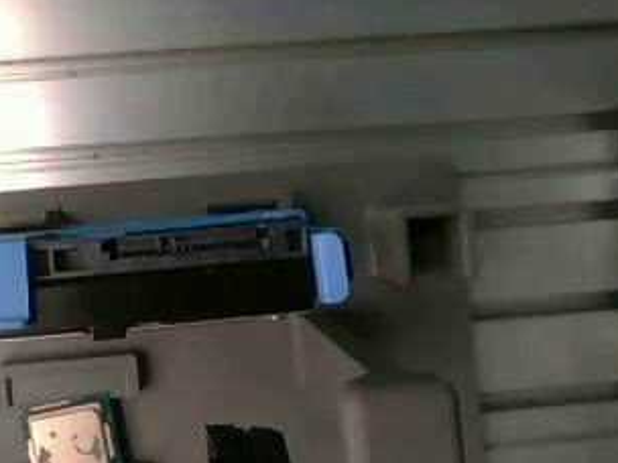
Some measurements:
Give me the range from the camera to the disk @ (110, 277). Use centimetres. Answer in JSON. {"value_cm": 19.0}
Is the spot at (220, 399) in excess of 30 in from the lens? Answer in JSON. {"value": false}
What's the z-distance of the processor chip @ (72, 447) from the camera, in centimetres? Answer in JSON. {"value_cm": 32.4}
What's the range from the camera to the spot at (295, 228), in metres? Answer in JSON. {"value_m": 0.199}
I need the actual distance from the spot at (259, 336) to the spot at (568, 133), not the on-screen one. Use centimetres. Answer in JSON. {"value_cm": 16.4}
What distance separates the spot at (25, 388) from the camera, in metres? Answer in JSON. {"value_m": 0.323}
